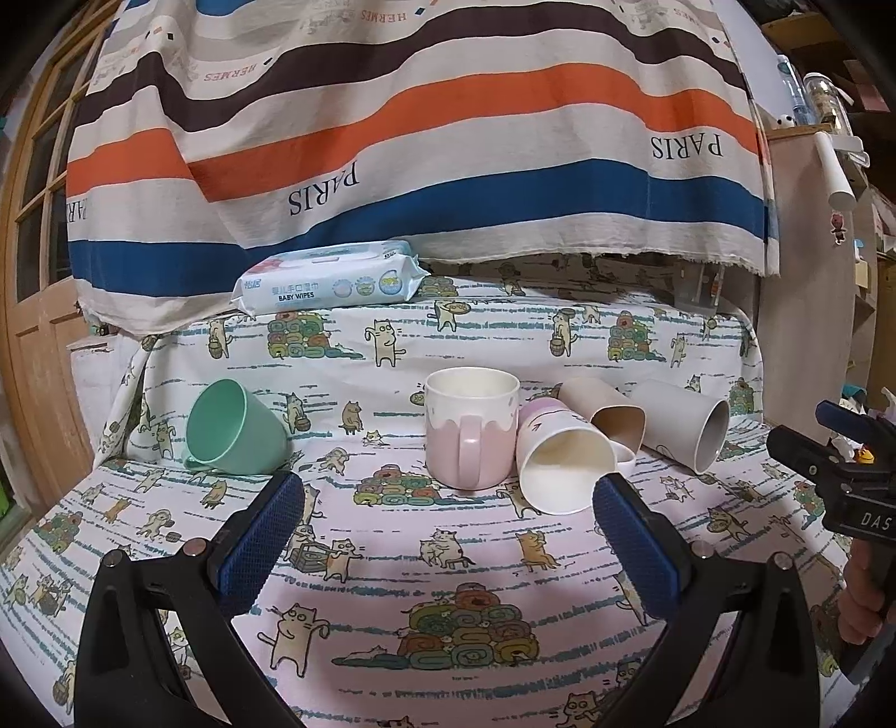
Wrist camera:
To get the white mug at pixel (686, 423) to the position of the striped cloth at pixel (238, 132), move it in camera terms 47.9 cm left, 33.5 cm up and 0.5 cm forward.
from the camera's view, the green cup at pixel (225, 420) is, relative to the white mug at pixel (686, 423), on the left.
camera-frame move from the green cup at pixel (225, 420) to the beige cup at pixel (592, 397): 38.7 cm right, 2.6 cm up and 1.8 cm forward
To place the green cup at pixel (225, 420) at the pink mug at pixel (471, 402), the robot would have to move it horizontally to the right in the image.
